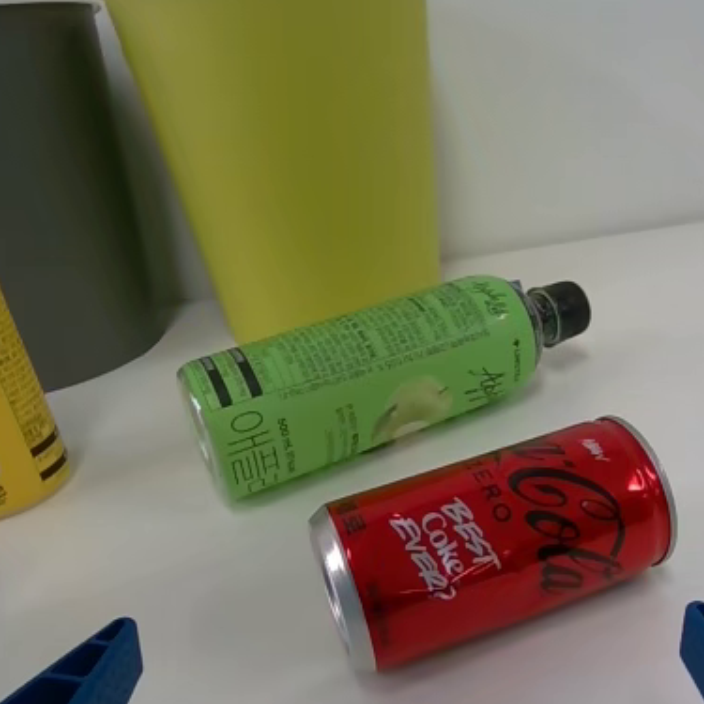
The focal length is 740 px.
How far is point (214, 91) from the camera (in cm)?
40.3
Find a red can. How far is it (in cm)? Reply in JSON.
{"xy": [400, 573], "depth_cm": 20.4}
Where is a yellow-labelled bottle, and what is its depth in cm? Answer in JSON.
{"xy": [12, 447], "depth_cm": 34.1}
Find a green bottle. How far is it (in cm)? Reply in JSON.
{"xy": [254, 419], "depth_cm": 30.2}
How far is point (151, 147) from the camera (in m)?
0.566
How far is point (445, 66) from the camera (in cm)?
56.7
